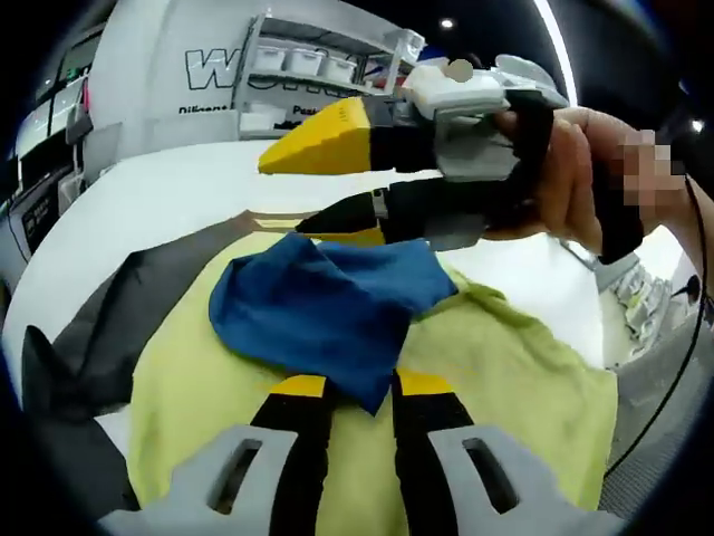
> Estimate how far from the lens the blue sleeve seen at [322, 307] is.
A: 14.4 cm
B: 41.8 cm
C: 8.5 cm
D: 24.6 cm
A: 14.4 cm
> Quick one: depth of the garment seen at [491, 380]?
A: 13.6 cm
B: 6.5 cm
A: 13.6 cm
> Identify whichever of the white tabletop seen at [167, 201] and point [338, 231] lies farther from the camera.
A: point [338, 231]
B: the white tabletop seen at [167, 201]
B: the white tabletop seen at [167, 201]
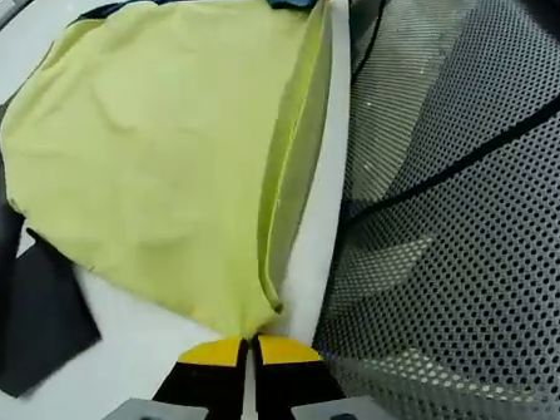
> Estimate how far from the lens point [59, 98] is.
A: 18.2 cm
B: 8.9 cm
A: 18.2 cm
> Quick one: depth of the white table seen at [125, 351]?
A: 34.3 cm
B: 7.0 cm
C: 20.2 cm
D: 11.9 cm
D: 11.9 cm
> Identify whichever of point [272, 302] and the yellow-green garment seen at [150, 144] lies farther from the camera.
A: the yellow-green garment seen at [150, 144]
B: point [272, 302]
A: the yellow-green garment seen at [150, 144]
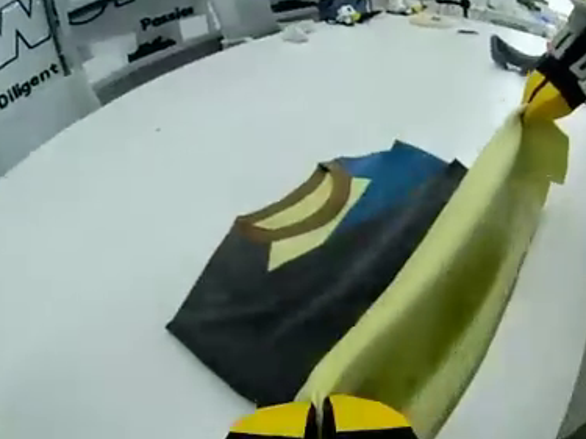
> Estimate how far from the lens the table seen at [117, 238] is.
A: 35.2 cm
B: 19.0 cm
A: 35.2 cm
> Quick one: depth of point [471, 146]?
A: 39.0 cm
B: 56.4 cm
C: 81.6 cm
A: 39.0 cm
> Identify whichever of point [242, 272] and point [469, 125] lies farther from the camera.
A: point [469, 125]
B: point [242, 272]
A: point [469, 125]
